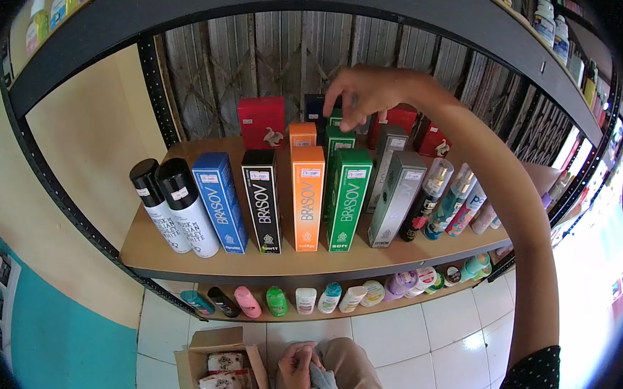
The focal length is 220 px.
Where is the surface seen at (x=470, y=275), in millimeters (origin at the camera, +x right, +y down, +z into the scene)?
(628, 313, 653)

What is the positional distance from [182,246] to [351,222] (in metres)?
0.28

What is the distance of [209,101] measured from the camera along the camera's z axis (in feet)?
2.14

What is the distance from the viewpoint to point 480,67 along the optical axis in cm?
54.6

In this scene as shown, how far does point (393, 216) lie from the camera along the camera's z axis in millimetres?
306

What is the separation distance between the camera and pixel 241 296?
0.50 meters

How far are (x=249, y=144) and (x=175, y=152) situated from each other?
24.7 centimetres

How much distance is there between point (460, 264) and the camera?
0.68 m

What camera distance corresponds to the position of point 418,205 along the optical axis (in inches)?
13.03

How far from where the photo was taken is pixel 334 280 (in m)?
0.54

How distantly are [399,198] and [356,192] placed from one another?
6.4 cm

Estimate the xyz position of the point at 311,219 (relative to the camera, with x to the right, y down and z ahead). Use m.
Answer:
(-0.001, 0.034, 0.301)

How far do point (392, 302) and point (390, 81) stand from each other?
708mm

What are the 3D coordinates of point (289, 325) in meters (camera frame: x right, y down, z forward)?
(-0.075, 0.464, 0.679)

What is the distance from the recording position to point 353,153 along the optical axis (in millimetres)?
242

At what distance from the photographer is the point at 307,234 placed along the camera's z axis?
32.2 cm

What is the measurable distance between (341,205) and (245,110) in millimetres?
316

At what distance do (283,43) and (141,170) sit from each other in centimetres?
64.5
